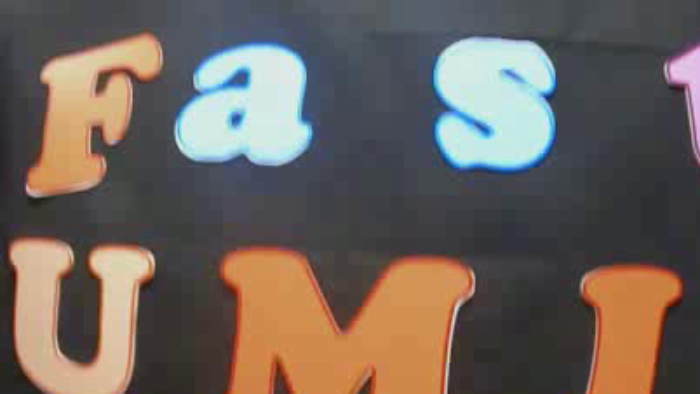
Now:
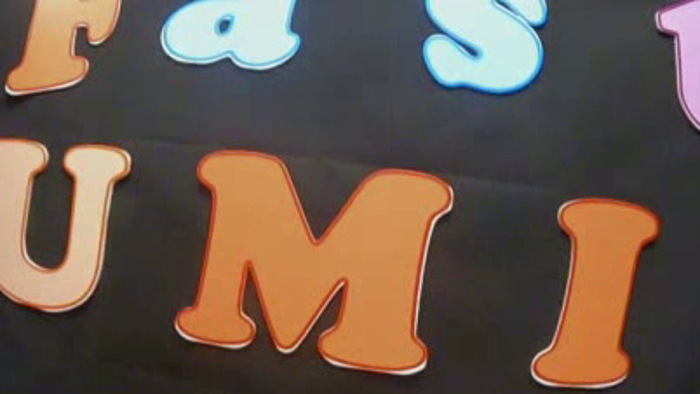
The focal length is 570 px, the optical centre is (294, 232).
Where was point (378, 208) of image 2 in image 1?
[401, 297]
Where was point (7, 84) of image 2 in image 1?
[28, 184]
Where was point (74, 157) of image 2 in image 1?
[98, 258]
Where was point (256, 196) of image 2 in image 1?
[281, 292]
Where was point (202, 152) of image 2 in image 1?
[225, 251]
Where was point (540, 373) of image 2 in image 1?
out of view
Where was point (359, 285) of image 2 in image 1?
[386, 372]
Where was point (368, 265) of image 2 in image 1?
[394, 353]
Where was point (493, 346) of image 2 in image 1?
out of view
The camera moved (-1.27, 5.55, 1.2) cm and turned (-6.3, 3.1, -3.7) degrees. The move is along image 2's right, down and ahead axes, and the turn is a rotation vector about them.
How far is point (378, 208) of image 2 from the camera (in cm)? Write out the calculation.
Same point in image 1: (401, 297)
Lens distortion: too large to triangulate
Depth ~ 77.4 cm
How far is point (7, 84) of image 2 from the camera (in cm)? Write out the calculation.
Same point in image 1: (28, 184)
Lens distortion: too large to triangulate
Depth ~ 87.2 cm
